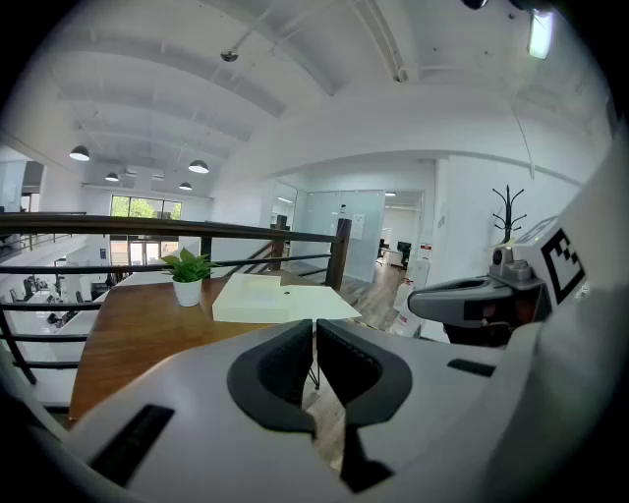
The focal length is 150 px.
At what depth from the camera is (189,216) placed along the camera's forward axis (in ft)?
14.502

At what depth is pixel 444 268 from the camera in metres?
1.236

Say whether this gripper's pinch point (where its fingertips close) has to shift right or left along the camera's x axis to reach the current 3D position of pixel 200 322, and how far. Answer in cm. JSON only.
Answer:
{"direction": "left", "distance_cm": 34.6}

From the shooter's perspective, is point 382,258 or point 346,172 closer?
point 346,172

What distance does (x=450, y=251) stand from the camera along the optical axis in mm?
1172

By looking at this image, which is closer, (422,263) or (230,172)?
(422,263)

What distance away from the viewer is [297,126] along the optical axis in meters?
2.458

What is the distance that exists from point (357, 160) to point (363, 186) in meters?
1.812

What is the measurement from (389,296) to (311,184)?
389.1 centimetres

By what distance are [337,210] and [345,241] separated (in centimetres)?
239.6

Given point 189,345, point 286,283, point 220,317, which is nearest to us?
point 189,345

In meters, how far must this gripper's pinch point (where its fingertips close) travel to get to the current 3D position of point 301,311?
0.474

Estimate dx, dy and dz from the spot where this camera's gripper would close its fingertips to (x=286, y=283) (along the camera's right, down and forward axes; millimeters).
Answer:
(-158, 139, 709)

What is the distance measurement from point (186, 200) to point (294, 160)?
462.8 centimetres

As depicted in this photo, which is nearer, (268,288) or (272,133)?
(268,288)

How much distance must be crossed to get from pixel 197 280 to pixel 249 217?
3517 mm

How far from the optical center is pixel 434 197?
2.596 m

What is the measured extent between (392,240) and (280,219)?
3.387 metres

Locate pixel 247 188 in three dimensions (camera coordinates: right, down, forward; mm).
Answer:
(-1742, -1625, 3578)

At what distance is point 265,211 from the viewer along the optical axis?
3610 mm

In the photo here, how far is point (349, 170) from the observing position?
3.695 m

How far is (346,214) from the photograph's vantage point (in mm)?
3991

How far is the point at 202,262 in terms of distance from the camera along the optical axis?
0.465 meters

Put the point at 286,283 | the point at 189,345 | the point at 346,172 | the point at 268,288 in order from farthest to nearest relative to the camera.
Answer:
the point at 346,172, the point at 286,283, the point at 268,288, the point at 189,345

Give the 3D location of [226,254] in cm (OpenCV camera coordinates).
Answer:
(-139.5, 8.9, 219.7)

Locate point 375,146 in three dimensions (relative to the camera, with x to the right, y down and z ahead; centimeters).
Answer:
(81.0, -132.8, 161.1)

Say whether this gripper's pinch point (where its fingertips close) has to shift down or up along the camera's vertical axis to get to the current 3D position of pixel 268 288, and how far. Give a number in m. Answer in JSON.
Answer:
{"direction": "down", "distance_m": 0.138}
